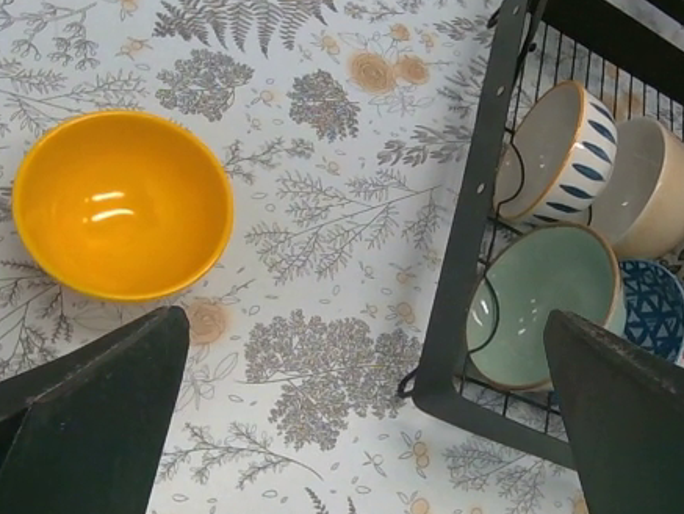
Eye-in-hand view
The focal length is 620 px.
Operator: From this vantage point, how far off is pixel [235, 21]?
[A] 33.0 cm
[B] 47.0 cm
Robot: [B]
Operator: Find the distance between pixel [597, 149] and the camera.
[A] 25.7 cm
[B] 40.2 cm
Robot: [B]
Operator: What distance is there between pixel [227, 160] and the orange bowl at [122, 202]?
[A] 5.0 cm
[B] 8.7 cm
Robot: [B]
